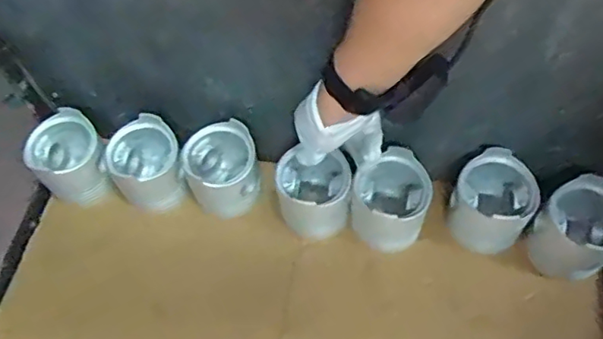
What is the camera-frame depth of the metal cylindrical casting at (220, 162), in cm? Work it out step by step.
Edges: (231, 118), (231, 217)
True span parallel to the image plane: about 12.1 cm
Span in the image = 217 - 118 = 99 px
Focal length: about 560 px
Depth = focal length * true span / span in the image = 560 * 12.1 / 99 = 68.4 cm
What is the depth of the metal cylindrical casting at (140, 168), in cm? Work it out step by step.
Edges: (145, 112), (145, 210)
True span parallel to the image plane: about 11.7 cm
Span in the image = 210 - 112 = 98 px
Depth = focal length * true span / span in the image = 560 * 11.7 / 98 = 66.9 cm
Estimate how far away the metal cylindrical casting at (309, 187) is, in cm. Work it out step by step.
Edges: (299, 145), (299, 235)
True span parallel to the image plane: about 10.4 cm
Span in the image = 235 - 145 = 90 px
Depth = focal length * true span / span in the image = 560 * 10.4 / 90 = 64.7 cm
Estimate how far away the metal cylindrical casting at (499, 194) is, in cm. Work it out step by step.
Edges: (519, 159), (460, 244)
True span parallel to the image plane: about 11.6 cm
Span in the image = sqrt((519 - 460)^2 + (244 - 159)^2) = 103 px
Depth = focal length * true span / span in the image = 560 * 11.6 / 103 = 63.1 cm
